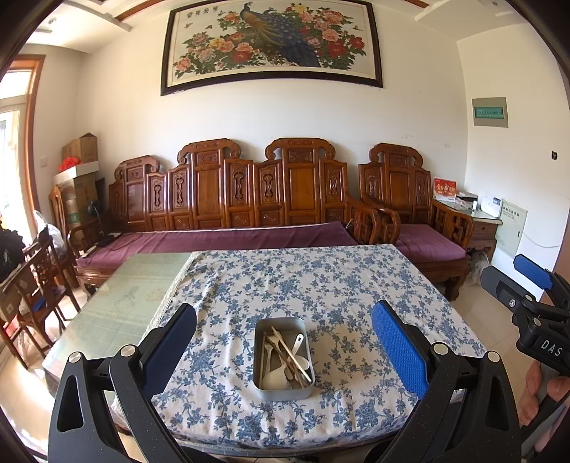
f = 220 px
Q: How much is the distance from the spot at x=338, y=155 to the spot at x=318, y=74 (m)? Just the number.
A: 0.68
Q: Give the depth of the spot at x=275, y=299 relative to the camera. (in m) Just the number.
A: 0.68
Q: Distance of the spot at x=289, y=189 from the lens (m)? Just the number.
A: 1.58
